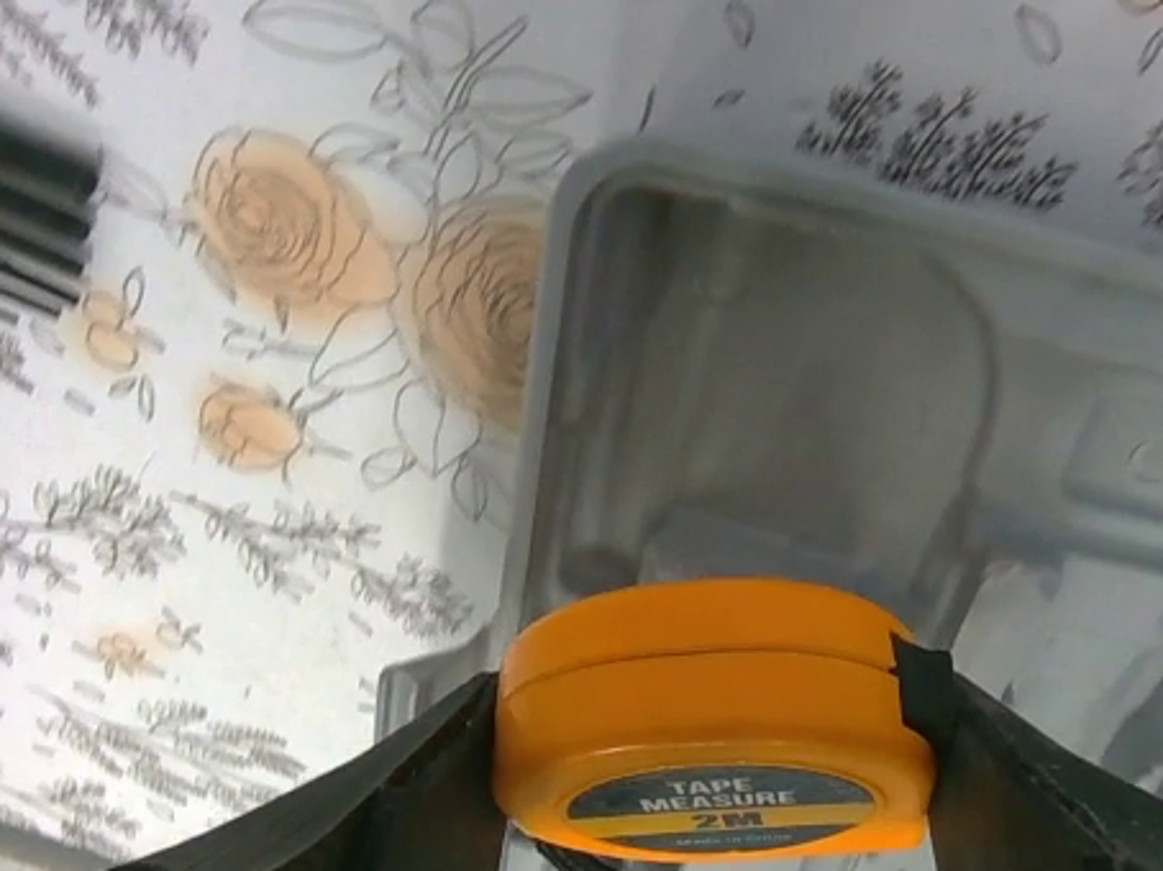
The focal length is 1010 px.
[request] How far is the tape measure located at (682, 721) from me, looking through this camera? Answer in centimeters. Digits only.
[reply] 11.5
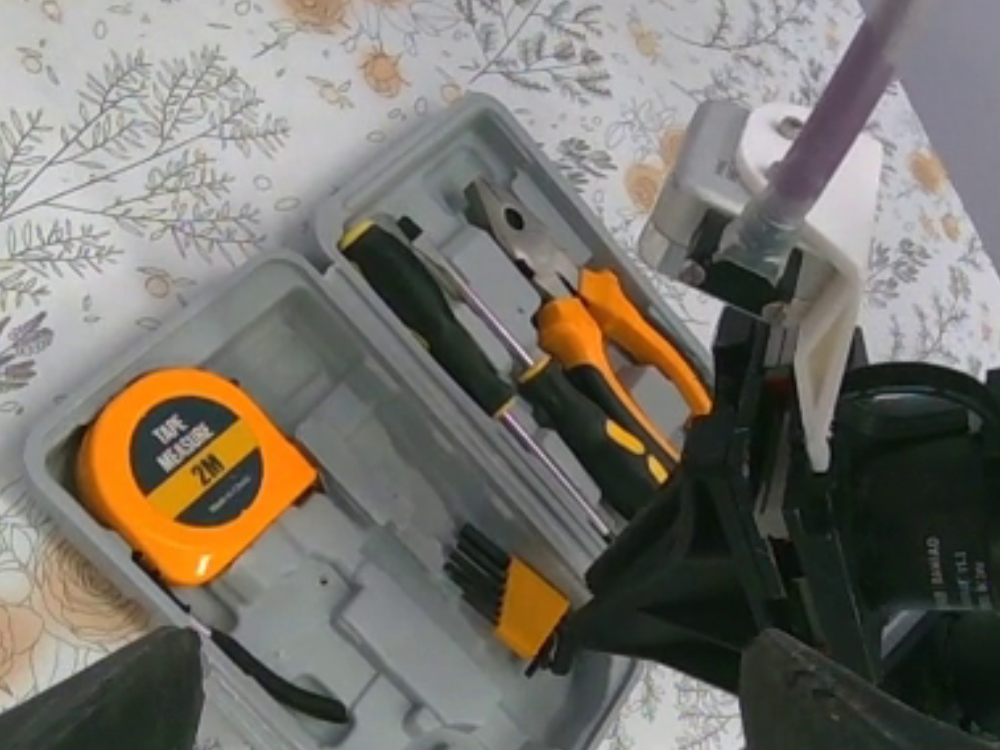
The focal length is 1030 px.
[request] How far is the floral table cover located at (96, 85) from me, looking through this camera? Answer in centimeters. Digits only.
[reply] 34.5
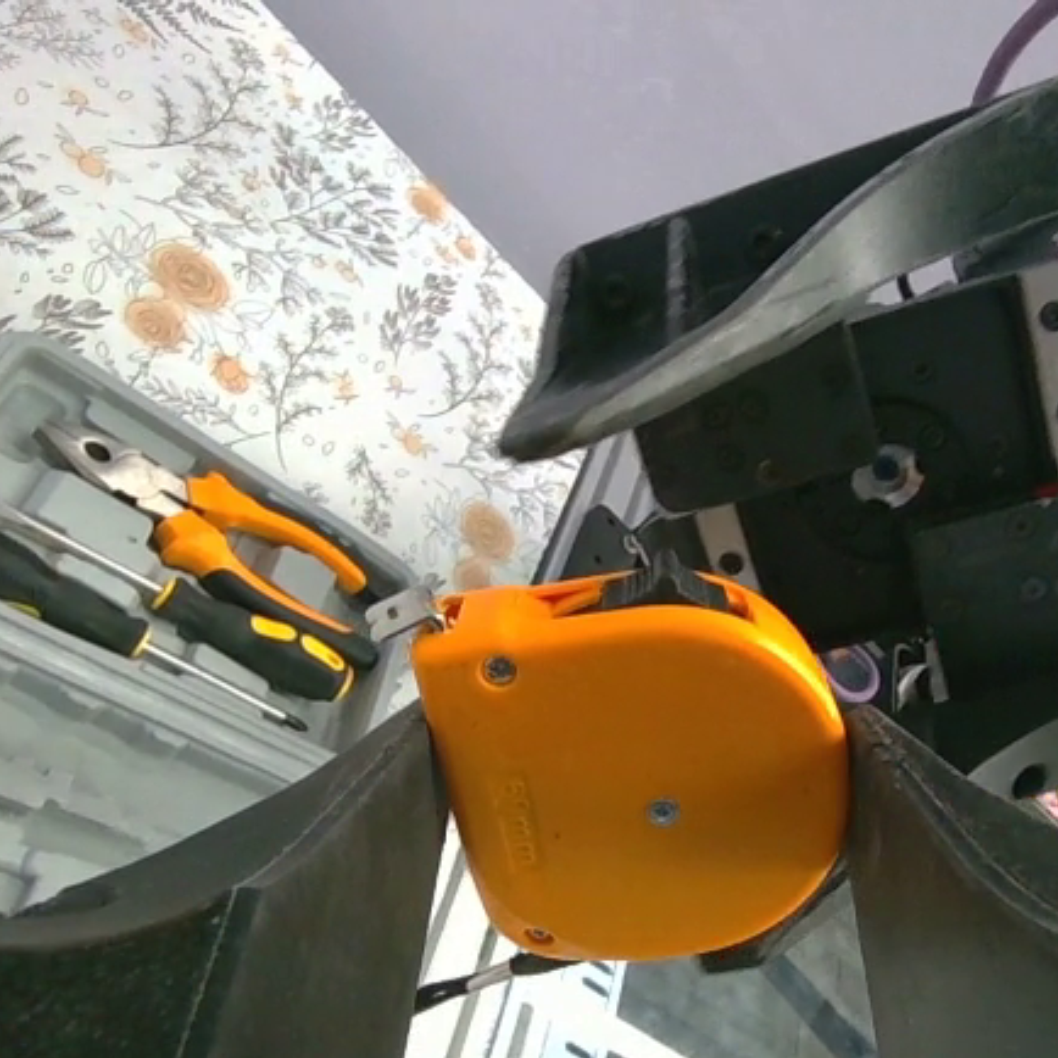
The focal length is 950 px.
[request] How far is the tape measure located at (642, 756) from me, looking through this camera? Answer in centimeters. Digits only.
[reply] 13.1
